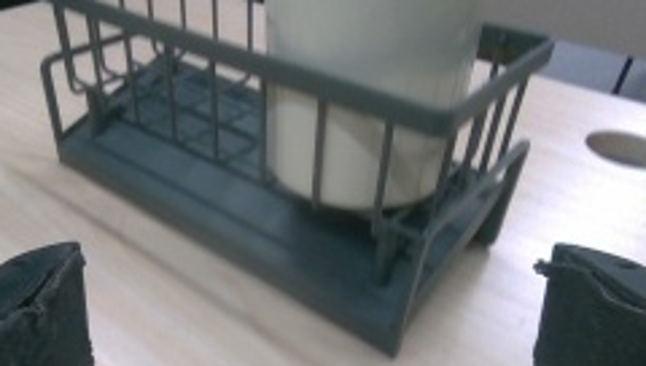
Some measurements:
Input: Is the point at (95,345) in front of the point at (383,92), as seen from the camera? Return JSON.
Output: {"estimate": false}
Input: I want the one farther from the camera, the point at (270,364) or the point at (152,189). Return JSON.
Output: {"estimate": "point at (152,189)"}
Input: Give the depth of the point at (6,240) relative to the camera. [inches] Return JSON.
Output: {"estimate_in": 10.6}
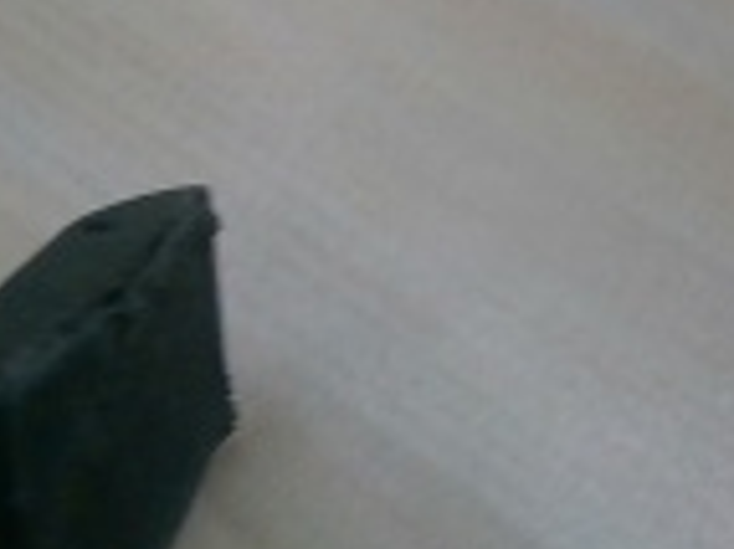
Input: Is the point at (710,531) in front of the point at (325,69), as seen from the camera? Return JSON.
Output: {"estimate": true}
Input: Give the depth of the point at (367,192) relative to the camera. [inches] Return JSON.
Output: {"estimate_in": 4.7}
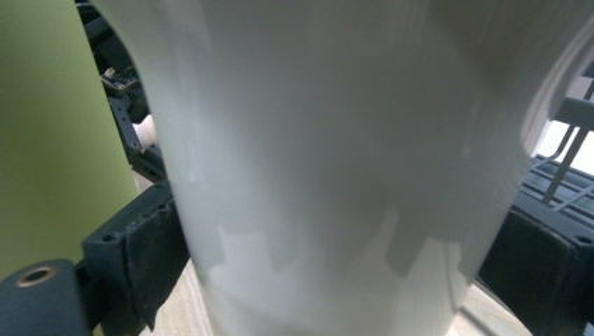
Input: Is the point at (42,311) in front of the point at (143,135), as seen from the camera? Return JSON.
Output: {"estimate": true}
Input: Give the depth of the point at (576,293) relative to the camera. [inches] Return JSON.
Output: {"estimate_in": 2.4}
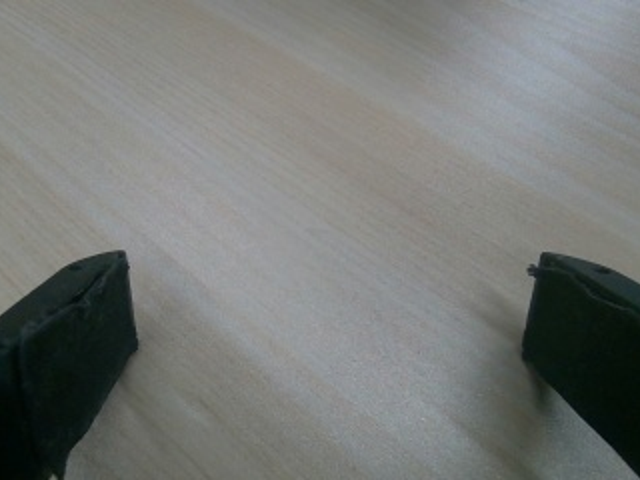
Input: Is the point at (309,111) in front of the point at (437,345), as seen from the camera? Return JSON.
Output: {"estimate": false}
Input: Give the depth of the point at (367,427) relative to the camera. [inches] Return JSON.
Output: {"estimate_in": 3.6}
